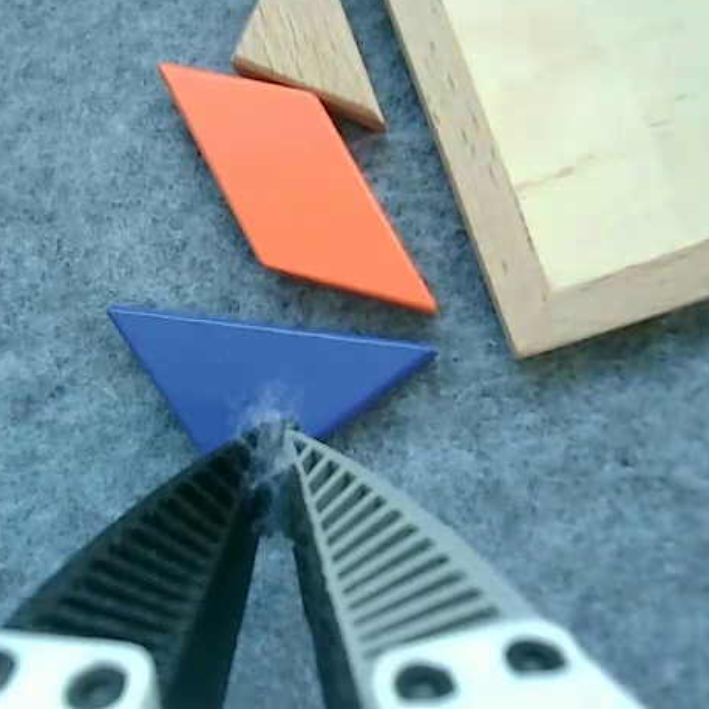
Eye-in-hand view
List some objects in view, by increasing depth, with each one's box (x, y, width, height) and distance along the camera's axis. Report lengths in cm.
- blue triangle block: [108, 306, 328, 147]; 13.4 cm
- orange parallelogram block: [159, 63, 278, 251]; 13.6 cm

